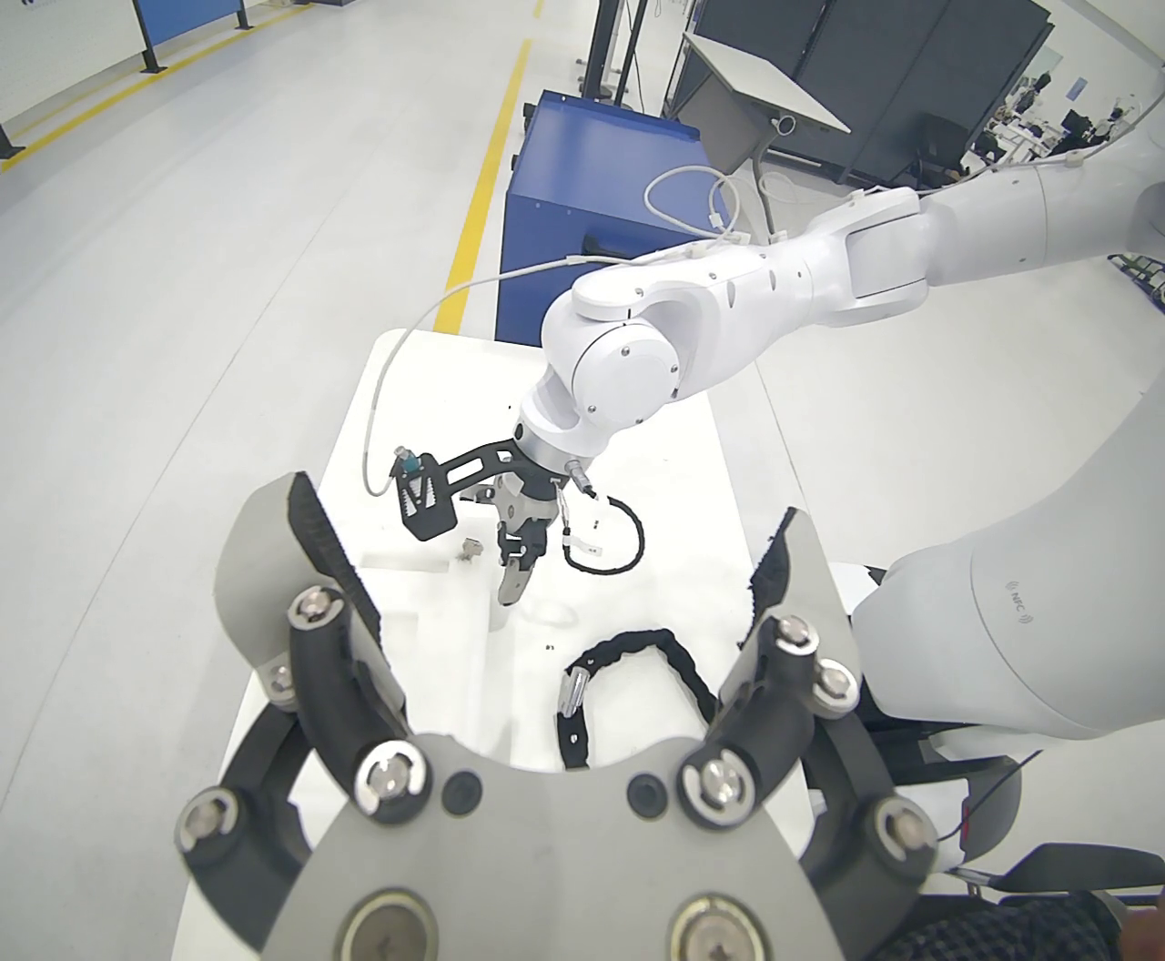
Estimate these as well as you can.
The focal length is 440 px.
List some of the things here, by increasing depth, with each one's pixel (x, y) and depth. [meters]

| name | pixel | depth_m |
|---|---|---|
| small metal part | [572, 685] | 0.448 |
| blue metal cabinet | [583, 169] | 0.786 |
| dark grey cabinet | [881, 67] | 3.003 |
| black office chair | [941, 142] | 3.309 |

